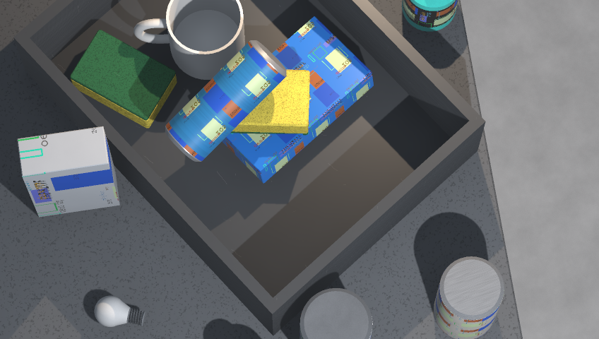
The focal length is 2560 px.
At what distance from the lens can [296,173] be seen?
275.7 centimetres

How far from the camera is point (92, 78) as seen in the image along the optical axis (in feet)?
8.998

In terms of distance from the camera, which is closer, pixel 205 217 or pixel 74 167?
pixel 74 167

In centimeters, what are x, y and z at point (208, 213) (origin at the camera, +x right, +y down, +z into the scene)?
(-9.8, 4.7, 274.6)

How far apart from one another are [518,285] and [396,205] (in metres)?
0.959

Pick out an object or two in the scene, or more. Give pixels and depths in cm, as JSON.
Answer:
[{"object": "can", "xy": [225, 101], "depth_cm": 263.2}, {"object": "sponge", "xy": [123, 78], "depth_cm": 274.3}]

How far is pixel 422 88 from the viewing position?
2712mm

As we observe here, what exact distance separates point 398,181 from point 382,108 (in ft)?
0.272

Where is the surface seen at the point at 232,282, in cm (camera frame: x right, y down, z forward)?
(-7.0, 11.7, 266.7)

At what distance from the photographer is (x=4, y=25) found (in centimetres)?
280.1

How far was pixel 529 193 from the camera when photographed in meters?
3.607

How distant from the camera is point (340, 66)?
273.9 cm

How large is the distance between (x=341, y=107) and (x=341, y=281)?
0.186m

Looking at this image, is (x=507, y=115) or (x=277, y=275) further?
(x=507, y=115)

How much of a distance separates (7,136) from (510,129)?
1.058m

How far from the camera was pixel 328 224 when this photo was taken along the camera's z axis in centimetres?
274.4

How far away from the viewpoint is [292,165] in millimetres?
2760
